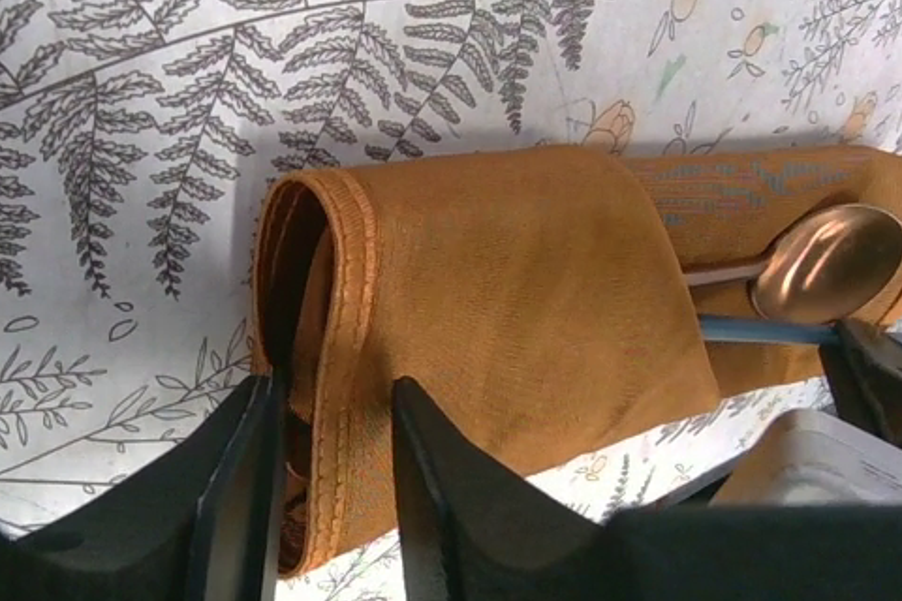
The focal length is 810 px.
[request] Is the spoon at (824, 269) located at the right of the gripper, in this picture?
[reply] yes
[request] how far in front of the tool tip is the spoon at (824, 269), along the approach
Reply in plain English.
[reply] 3.5 inches in the pointing direction.
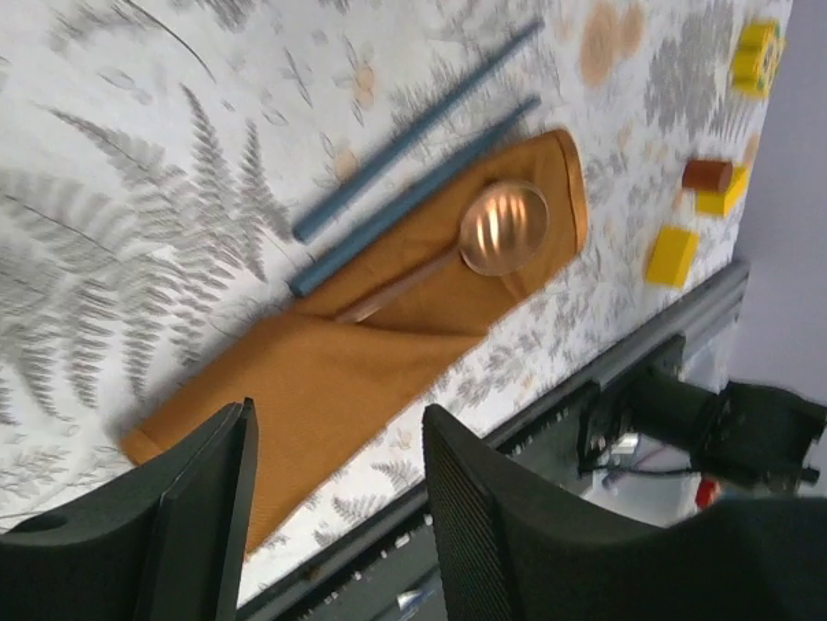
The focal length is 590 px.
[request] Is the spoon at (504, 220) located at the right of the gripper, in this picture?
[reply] yes
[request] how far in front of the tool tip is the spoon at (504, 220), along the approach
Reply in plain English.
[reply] 6.3 inches in the pointing direction.
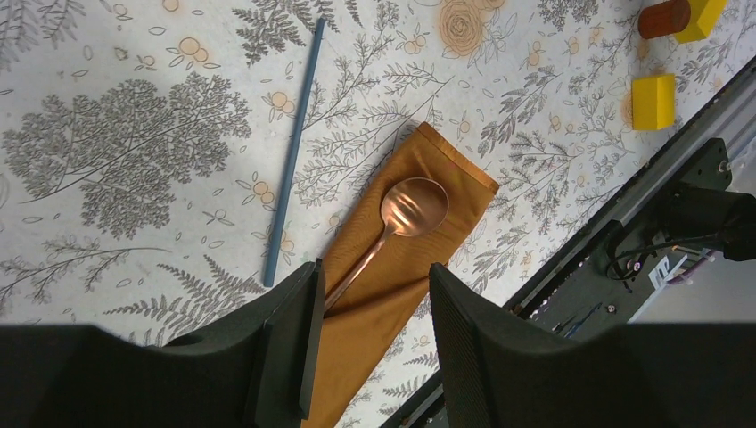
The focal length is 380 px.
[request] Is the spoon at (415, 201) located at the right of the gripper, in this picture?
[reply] yes
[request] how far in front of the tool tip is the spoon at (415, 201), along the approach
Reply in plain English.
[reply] 4.4 inches in the pointing direction.
